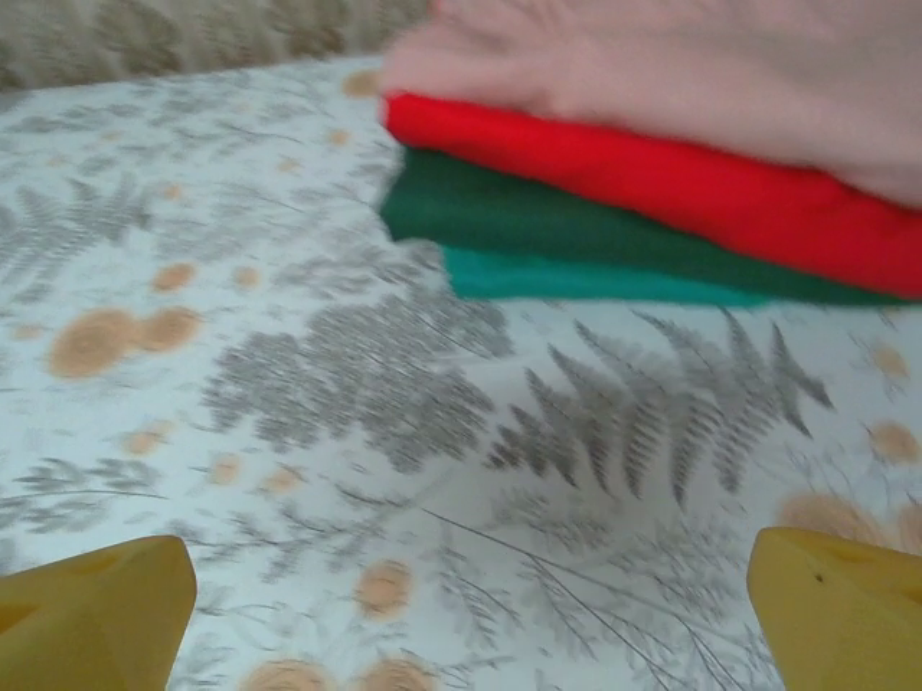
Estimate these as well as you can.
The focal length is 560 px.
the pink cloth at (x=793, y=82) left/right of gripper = right
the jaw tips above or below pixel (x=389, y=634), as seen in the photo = above
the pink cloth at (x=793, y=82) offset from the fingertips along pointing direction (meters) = 0.166
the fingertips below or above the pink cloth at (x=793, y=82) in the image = below
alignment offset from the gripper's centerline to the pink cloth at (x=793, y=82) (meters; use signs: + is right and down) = 0.126, -0.073
